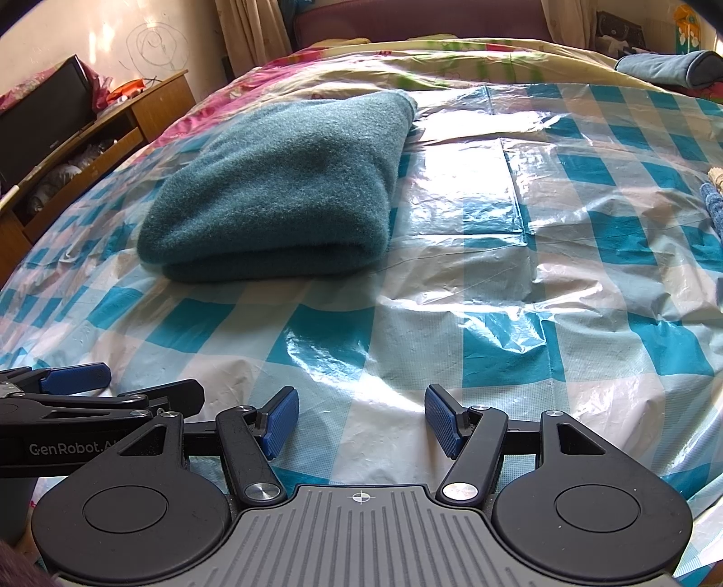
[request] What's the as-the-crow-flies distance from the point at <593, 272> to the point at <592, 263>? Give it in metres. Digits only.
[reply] 0.014
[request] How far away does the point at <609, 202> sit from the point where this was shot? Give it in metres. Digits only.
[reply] 0.231
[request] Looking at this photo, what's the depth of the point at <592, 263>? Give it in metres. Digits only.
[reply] 0.199
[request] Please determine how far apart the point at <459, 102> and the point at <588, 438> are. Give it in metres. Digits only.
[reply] 0.494
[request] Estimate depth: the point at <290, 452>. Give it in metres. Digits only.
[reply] 0.146
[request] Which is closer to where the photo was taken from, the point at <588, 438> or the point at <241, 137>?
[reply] point at <588, 438>
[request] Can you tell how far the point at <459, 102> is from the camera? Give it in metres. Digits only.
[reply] 0.413
